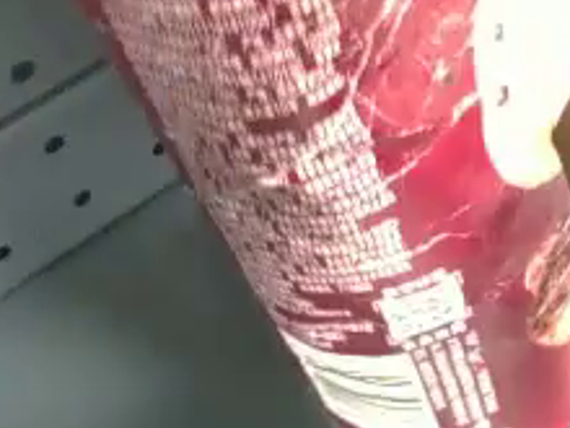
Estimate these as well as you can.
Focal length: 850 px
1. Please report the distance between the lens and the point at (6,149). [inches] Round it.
7 in
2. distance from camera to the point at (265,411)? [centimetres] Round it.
20 cm
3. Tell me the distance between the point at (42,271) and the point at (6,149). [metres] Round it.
0.05 m
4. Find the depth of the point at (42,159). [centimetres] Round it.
19 cm
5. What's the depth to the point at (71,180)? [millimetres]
201 mm
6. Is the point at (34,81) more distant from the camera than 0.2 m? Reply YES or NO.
NO
